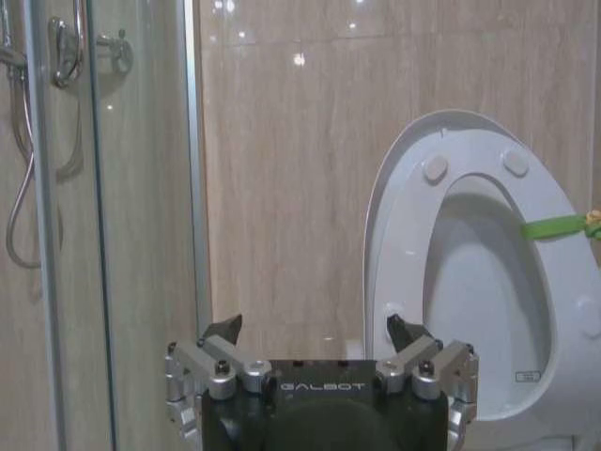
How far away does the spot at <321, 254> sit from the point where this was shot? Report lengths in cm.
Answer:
Looks like 86.8 cm.
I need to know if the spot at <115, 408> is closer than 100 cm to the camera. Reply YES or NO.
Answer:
YES
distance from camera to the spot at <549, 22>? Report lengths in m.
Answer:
The spot at <549, 22> sits about 0.810 m away.
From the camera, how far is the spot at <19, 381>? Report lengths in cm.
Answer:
89.4 cm from the camera.
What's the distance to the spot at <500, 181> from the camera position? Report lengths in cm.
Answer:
Its depth is about 50.2 cm.
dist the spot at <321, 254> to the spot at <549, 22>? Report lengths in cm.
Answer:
I get 77.0 cm.
